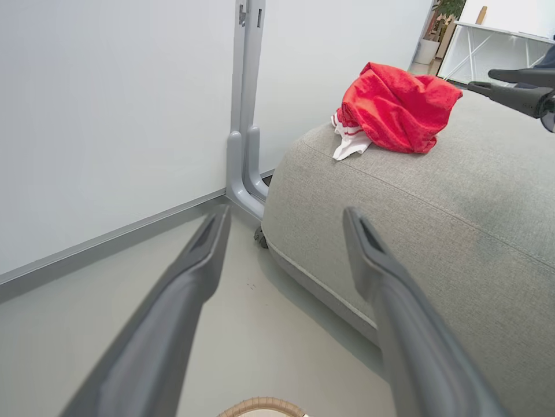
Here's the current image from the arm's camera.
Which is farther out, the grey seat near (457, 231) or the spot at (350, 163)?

the spot at (350, 163)

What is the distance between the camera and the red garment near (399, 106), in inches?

16.1 inches

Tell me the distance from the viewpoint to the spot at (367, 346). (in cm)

53.9 centimeters

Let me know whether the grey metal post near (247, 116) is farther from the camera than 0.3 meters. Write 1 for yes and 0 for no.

1

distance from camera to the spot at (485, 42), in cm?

308.0 centimeters

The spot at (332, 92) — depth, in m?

0.916 meters

